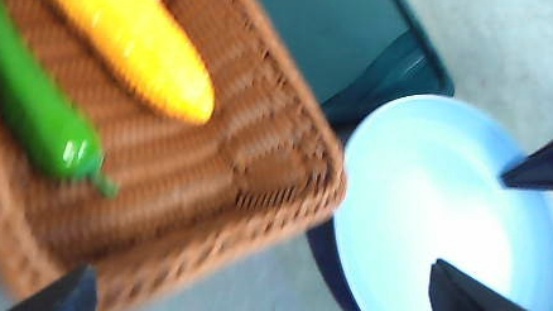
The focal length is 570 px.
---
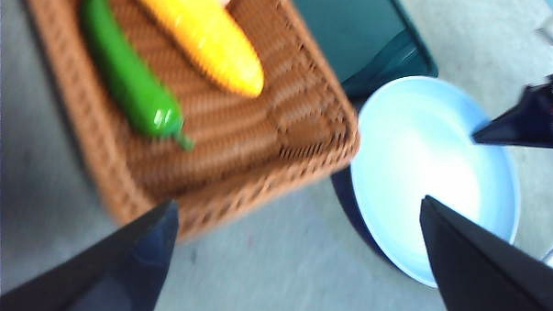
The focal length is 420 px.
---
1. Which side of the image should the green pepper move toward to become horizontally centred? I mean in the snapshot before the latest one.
right
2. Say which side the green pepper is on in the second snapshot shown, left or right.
left
